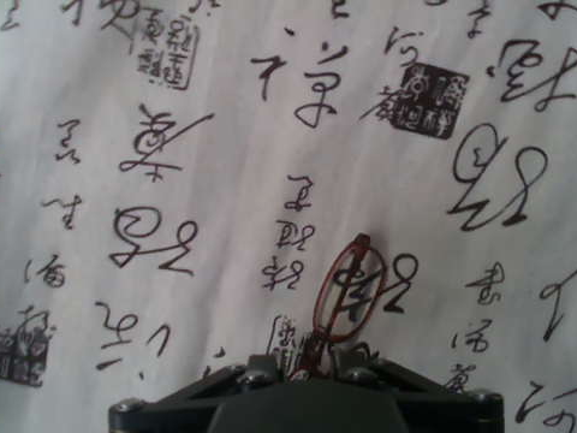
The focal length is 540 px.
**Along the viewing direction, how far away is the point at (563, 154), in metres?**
I'd say 0.245 metres.

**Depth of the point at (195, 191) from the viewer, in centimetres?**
Around 25.3 centimetres.

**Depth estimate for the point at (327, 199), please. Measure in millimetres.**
About 252 millimetres.

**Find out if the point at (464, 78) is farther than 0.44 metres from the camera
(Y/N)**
N

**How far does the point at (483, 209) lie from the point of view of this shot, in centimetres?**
25.1 centimetres.

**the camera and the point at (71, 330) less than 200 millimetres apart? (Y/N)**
N

